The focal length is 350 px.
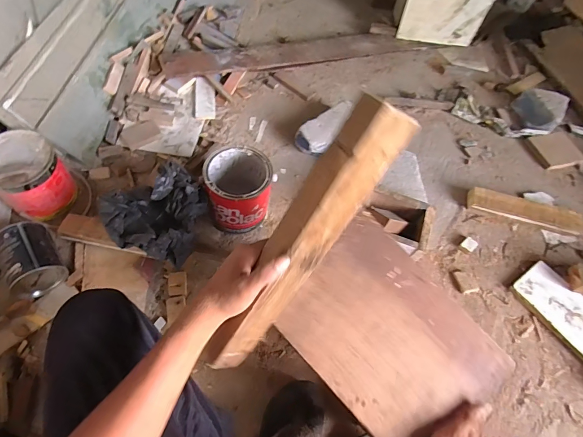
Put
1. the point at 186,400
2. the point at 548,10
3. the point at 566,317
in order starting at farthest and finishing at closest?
the point at 548,10
the point at 566,317
the point at 186,400

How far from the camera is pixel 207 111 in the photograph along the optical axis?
1040 millimetres

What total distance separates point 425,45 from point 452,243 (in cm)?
77.8

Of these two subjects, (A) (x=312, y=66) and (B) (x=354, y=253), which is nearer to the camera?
(B) (x=354, y=253)

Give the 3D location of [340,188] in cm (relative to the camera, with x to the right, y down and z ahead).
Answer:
(4.6, -3.0, 35.4)

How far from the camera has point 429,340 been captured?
54.1 cm

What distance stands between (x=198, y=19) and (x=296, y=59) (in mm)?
384

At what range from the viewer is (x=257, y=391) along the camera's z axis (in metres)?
0.706

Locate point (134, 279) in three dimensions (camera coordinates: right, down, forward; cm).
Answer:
(-35.4, 13.6, 75.6)

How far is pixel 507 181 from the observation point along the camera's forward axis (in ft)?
3.467

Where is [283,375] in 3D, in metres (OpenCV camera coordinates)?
(-0.020, 0.322, 0.724)

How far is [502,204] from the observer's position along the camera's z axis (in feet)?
3.182

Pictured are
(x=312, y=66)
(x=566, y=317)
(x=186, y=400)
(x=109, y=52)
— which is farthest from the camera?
(x=312, y=66)

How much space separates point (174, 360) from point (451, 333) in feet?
1.312

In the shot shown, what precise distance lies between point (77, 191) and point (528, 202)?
3.779 ft

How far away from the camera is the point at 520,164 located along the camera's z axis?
1.100m

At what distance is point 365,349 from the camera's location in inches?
20.46

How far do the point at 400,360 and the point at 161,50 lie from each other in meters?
1.132

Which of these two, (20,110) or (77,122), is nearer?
(20,110)

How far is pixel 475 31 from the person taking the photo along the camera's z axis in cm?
124.6

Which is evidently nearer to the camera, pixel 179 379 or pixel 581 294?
pixel 179 379

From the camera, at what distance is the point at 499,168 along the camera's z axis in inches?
42.59

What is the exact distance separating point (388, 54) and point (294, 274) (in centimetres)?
111.0
